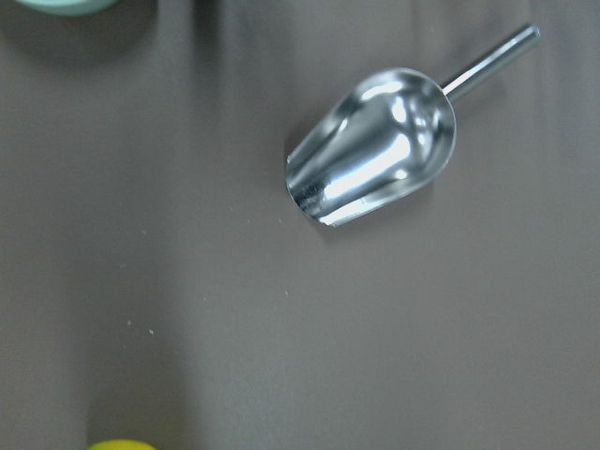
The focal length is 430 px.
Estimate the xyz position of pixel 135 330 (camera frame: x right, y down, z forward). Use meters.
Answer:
(-0.138, 0.089, 0.360)

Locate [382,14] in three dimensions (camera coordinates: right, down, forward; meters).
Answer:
(0.072, -0.188, 0.388)

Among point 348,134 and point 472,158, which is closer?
point 348,134

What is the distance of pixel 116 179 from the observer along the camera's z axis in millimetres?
359

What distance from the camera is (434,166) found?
1.179 feet

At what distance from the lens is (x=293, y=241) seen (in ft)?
1.239

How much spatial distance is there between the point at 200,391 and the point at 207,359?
0.027 meters

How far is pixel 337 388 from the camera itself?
381 millimetres

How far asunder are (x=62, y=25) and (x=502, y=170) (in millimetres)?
401

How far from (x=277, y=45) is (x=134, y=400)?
1.065 ft

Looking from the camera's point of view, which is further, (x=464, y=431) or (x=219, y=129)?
(x=464, y=431)

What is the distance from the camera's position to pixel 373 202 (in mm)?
364

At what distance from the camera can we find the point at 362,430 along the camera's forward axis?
1.258ft

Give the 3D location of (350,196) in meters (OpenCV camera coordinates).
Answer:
(0.041, -0.023, 0.367)

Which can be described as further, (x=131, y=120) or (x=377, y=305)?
(x=377, y=305)

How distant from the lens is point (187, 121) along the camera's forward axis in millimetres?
367

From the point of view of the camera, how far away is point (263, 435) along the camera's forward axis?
1.222 feet

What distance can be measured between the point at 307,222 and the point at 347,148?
0.072 m

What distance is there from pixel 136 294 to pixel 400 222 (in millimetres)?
236

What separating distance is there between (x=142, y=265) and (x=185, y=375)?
0.325 feet

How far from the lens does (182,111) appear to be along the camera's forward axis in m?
0.366
